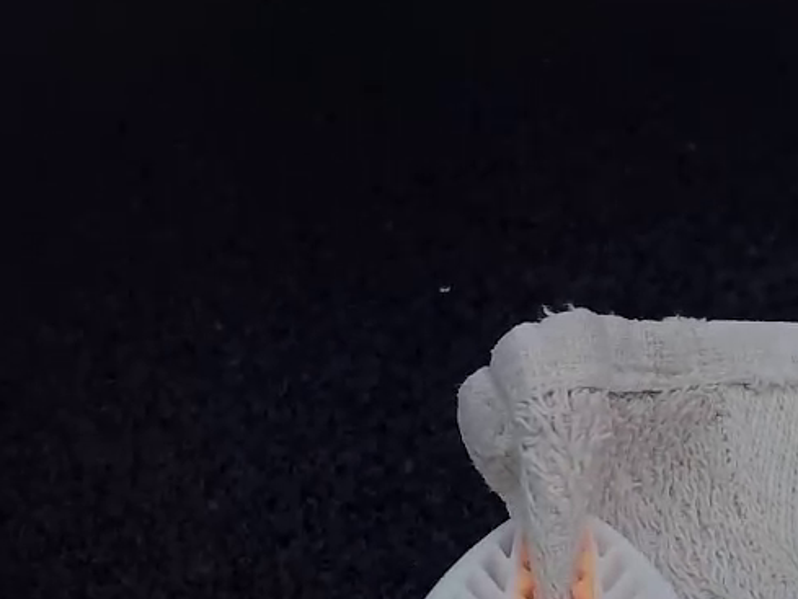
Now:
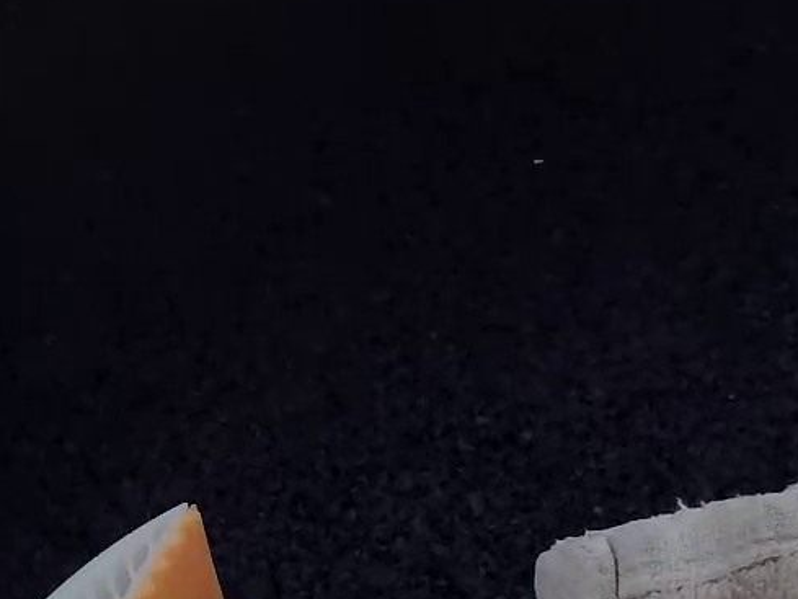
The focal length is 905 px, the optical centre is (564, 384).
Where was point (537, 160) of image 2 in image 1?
[442, 290]
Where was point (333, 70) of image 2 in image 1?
[226, 157]
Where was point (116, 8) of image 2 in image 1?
out of view
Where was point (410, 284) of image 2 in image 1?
[309, 439]
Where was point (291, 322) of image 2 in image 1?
[187, 475]
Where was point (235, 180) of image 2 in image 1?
[123, 291]
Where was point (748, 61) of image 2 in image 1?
[673, 167]
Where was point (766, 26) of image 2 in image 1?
[695, 122]
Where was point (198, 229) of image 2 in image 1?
[86, 349]
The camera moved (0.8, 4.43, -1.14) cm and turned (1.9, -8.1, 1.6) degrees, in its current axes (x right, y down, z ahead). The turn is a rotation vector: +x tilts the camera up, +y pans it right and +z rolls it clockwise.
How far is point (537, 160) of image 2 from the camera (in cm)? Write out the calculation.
Same point in image 1: (442, 290)
Lens distortion: small
Without the rotation = (442, 290) rotated by (-1.9, 8.1, -1.6) degrees = (569, 323)
Parallax in y = 323 - 160 = 163 px
Pixels from centre = 323 - 384 = -61 px
Depth = (focal length * move down - pixels from centre * move ahead) / parallax = (905 * 4.43 - (-61) * (-1.14)) / 163 = (4009.15 - 69.54) / 163 = 3939.61 / 163 = 24.2 cm
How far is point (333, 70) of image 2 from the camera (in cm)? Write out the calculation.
Same point in image 1: (226, 157)
Lens distortion: too large to triangulate
Depth by eye: about 26.2 cm
